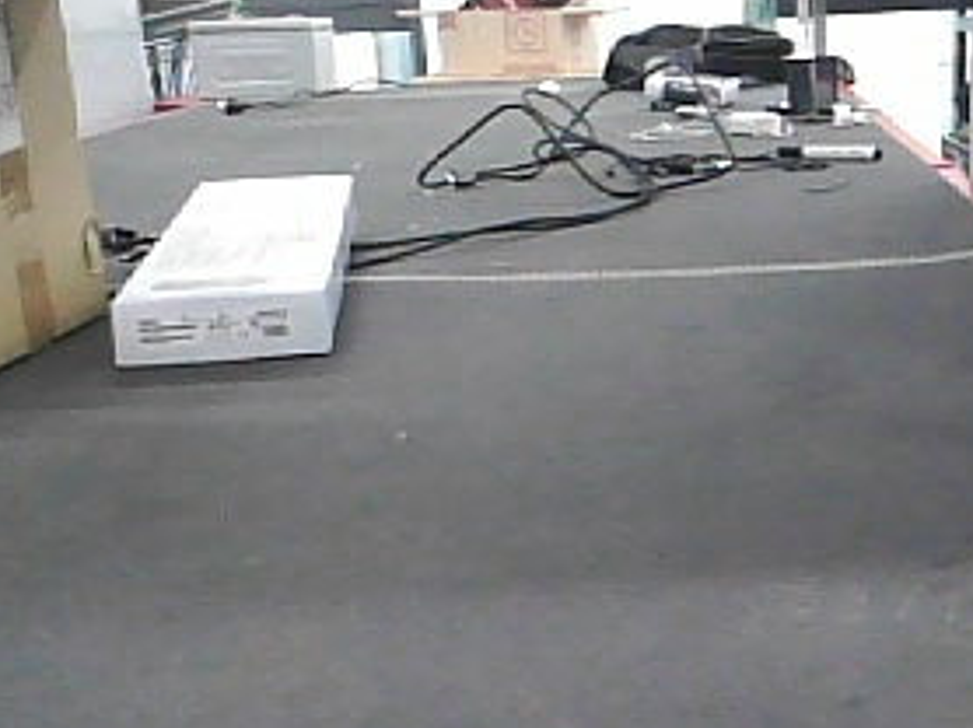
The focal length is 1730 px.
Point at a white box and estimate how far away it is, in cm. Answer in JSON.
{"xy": [239, 281], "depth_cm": 119.3}
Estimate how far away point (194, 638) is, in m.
0.70
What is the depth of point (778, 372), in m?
1.09
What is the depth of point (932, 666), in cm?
65.1
